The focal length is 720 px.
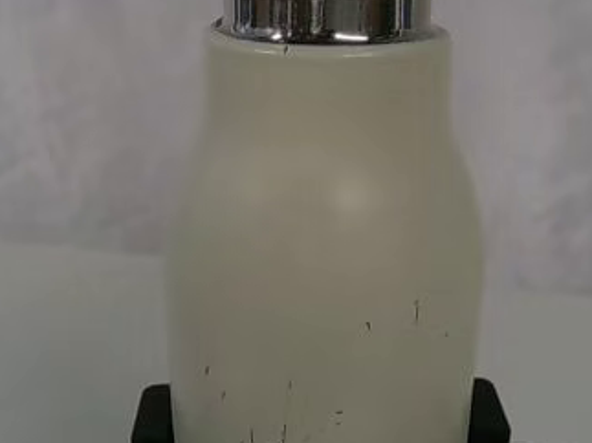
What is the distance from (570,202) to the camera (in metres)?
0.498

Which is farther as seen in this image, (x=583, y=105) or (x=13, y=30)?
(x=13, y=30)

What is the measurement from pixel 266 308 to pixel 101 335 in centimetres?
30.9

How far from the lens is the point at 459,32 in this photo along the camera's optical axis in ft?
1.549

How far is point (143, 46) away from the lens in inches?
20.44

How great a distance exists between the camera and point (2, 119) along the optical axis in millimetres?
566

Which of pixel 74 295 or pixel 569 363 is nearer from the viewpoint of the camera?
pixel 569 363

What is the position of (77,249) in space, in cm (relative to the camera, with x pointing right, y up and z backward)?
(-15.7, -2.0, -52.1)

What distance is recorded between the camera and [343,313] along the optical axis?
0.128m

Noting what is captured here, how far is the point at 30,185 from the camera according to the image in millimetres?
582

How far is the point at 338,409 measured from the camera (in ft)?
0.443

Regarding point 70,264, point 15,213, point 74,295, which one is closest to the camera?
point 74,295

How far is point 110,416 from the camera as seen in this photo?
34.9cm

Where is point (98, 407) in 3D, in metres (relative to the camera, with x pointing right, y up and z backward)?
(-0.096, -0.090, -0.355)

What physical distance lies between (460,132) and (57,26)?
305 millimetres

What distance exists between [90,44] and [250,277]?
1.467ft

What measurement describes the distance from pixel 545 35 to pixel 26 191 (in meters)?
0.412

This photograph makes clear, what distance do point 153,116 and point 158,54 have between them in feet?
0.155

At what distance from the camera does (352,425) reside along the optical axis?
0.137m

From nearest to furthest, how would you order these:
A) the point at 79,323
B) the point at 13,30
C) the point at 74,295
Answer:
the point at 79,323, the point at 74,295, the point at 13,30

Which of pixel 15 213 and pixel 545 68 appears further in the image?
pixel 15 213

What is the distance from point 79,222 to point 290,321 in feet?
1.602

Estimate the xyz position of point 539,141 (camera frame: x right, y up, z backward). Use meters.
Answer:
(0.165, 0.054, -0.488)
